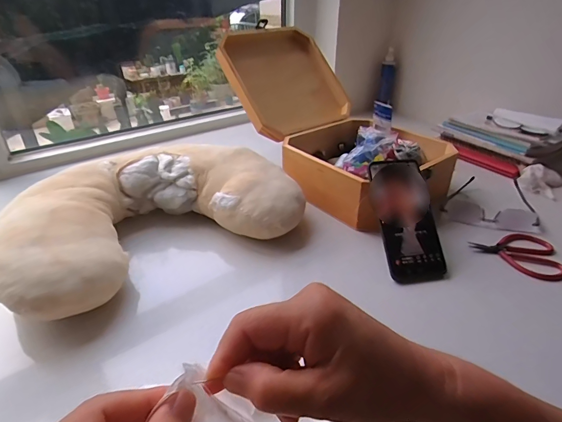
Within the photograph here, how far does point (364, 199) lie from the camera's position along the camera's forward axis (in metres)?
0.51

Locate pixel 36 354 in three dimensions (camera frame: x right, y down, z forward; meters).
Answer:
(-0.281, 0.165, 0.412)

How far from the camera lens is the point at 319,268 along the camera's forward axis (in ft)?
1.73

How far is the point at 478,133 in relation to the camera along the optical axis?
0.78 meters

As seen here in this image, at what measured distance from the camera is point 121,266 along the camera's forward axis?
420mm

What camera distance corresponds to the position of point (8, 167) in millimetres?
713

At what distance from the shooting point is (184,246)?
61.5 cm

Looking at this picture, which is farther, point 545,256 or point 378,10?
point 378,10

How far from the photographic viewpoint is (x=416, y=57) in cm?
91.6

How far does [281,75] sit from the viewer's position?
788 millimetres

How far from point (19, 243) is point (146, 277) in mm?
259

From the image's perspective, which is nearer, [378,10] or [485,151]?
[485,151]

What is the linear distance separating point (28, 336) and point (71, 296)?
11.3cm

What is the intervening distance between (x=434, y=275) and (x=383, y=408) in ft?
1.02

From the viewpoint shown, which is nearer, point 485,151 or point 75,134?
point 485,151

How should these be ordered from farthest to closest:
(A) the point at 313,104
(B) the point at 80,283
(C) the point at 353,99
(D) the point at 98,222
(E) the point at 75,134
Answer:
(C) the point at 353,99 → (E) the point at 75,134 → (A) the point at 313,104 → (D) the point at 98,222 → (B) the point at 80,283

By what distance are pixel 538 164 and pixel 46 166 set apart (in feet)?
3.32

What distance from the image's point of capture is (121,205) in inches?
21.18

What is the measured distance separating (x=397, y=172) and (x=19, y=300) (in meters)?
0.46

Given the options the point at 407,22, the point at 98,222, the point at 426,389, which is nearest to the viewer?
the point at 426,389

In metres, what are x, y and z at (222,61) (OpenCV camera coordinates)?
(-0.110, -0.280, 0.671)

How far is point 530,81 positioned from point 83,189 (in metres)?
0.94

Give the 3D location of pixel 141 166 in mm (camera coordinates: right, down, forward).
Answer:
(-217, -69, 555)
